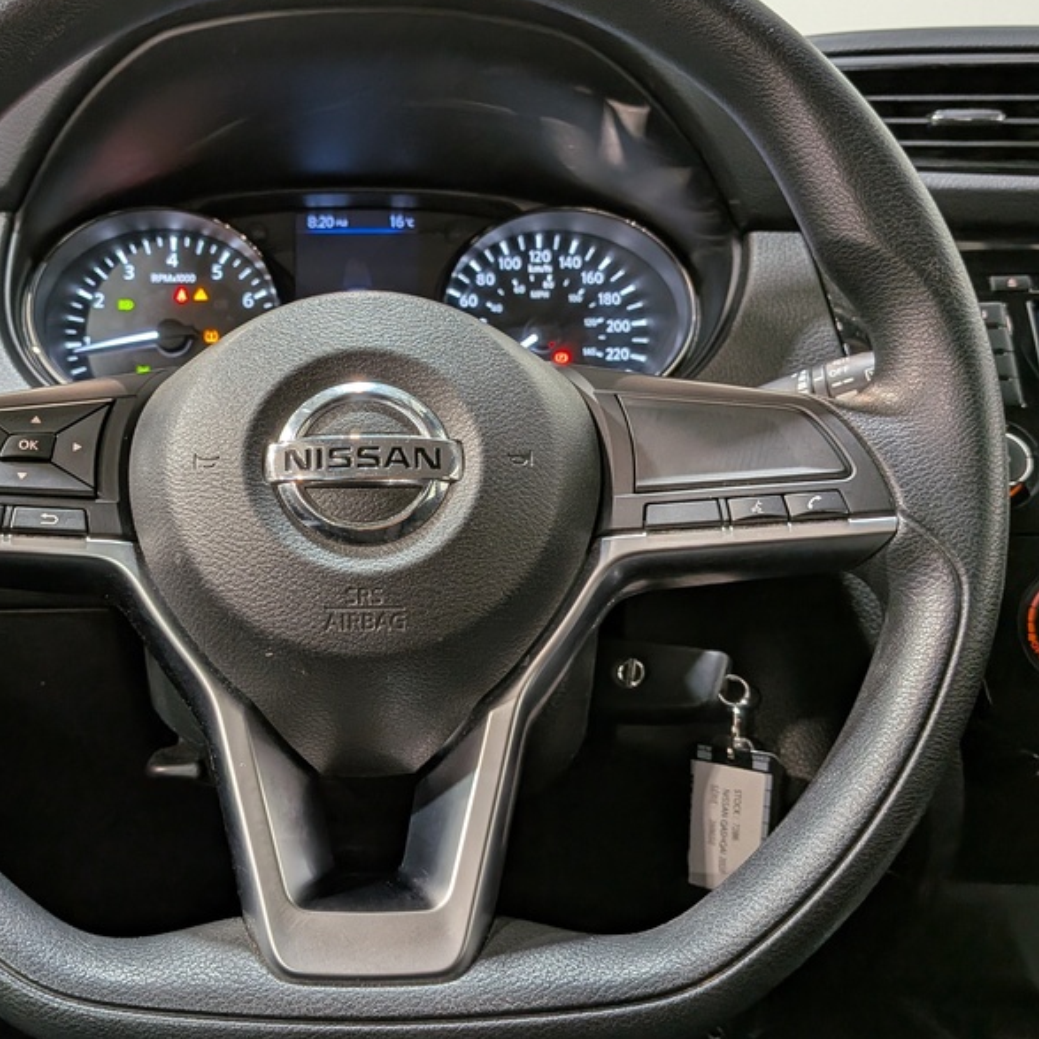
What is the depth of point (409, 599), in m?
0.36
